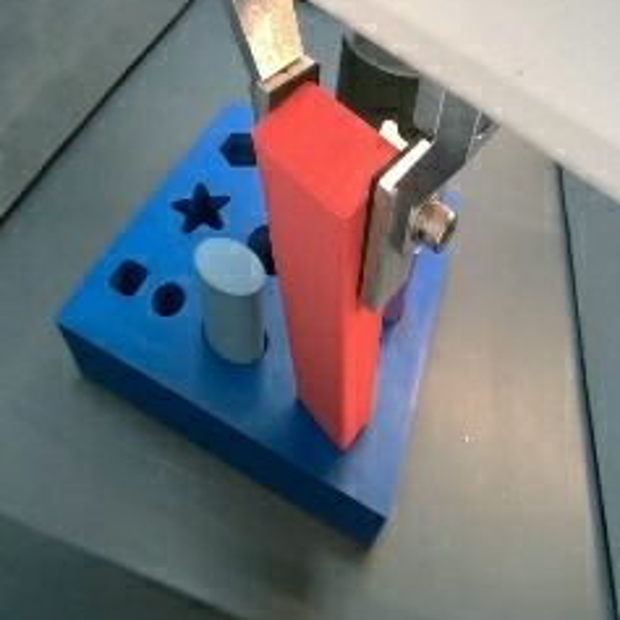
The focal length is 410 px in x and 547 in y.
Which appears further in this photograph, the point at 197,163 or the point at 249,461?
the point at 197,163

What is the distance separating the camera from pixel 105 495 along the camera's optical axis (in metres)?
0.258

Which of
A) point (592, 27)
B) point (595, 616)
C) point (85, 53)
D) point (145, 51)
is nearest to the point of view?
point (592, 27)

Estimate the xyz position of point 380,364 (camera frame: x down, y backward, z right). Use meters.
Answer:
(0.027, -0.267, 0.046)

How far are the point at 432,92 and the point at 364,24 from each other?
0.84 inches

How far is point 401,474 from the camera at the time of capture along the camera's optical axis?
0.286 m

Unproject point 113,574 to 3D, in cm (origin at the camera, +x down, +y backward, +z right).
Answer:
(11.7, -23.7, -11.6)

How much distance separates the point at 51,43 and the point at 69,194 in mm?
133

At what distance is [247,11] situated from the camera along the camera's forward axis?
11.3 cm

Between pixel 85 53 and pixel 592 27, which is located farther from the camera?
pixel 85 53

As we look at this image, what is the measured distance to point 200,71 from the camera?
1.694 ft

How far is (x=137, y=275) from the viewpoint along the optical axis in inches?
11.76

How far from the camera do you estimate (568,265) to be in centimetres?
40.8

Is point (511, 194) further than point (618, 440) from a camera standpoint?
Yes

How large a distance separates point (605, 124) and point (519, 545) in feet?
0.876

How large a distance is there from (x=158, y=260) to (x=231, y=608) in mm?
179

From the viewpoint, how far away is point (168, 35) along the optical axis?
1.819ft

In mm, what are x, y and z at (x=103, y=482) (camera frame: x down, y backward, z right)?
(84, -262, -134)

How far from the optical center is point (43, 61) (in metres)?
0.411

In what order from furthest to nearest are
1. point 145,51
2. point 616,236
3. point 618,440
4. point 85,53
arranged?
point 145,51, point 85,53, point 616,236, point 618,440

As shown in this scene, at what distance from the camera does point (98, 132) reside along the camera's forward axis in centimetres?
44.0

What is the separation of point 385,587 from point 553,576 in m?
0.112

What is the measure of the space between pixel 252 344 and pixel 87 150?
0.298 metres
